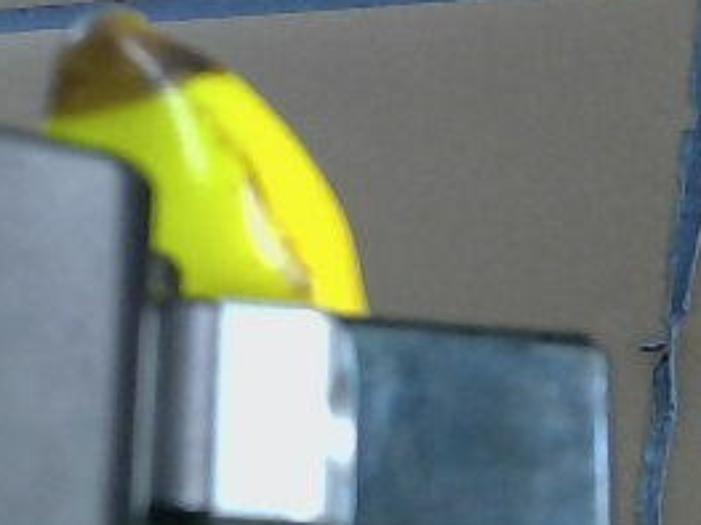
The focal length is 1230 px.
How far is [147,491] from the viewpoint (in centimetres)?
8.4

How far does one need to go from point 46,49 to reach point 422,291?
0.19 m

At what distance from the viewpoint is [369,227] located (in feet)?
1.33

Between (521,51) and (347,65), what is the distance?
0.191 feet

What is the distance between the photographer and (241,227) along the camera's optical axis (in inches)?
4.12

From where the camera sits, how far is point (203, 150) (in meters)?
0.11

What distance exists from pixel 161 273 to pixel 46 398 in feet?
0.07

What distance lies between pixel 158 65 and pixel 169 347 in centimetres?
3.1

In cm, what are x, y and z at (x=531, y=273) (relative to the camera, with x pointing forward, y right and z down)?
(38.1, 5.3, 0.4)

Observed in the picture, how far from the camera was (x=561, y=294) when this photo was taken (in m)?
0.38

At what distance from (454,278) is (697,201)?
7.2 centimetres

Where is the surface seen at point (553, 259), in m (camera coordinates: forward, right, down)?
(0.379, 0.059, 0.000)

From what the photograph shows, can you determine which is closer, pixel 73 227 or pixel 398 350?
pixel 73 227

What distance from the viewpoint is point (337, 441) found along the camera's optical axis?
9.2cm

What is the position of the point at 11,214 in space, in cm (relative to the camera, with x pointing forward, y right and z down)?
(7.4, -2.1, -0.3)

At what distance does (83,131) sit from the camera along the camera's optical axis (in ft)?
0.36

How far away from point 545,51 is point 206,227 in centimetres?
30.4

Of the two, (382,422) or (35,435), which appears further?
(382,422)

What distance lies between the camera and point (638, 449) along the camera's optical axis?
35.9 cm

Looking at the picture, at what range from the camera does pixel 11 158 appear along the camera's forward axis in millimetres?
75
